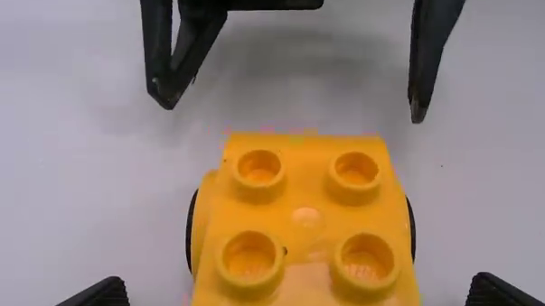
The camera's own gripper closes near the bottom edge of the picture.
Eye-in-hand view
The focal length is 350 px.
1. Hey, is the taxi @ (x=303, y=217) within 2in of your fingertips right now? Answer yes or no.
Yes.
